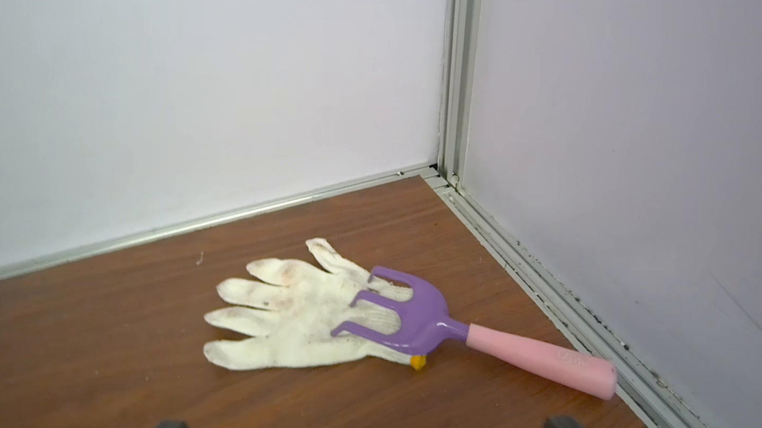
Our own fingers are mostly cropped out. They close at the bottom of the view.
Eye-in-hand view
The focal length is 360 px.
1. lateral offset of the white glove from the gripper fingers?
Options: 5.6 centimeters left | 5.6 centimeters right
5.6 centimeters left
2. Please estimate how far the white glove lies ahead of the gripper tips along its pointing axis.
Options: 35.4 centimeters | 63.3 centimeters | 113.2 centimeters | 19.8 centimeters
19.8 centimeters
